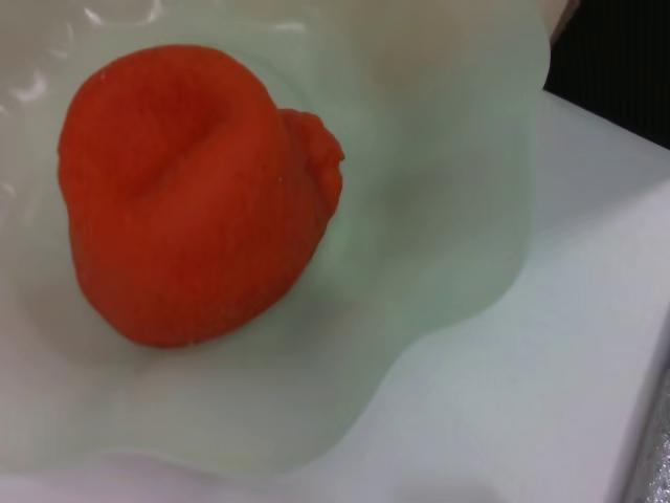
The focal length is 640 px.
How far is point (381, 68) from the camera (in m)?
0.23
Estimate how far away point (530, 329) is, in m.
0.22
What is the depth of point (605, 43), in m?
0.21
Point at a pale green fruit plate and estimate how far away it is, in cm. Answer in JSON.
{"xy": [440, 220], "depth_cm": 19.6}
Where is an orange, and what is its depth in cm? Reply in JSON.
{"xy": [193, 189], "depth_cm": 15.6}
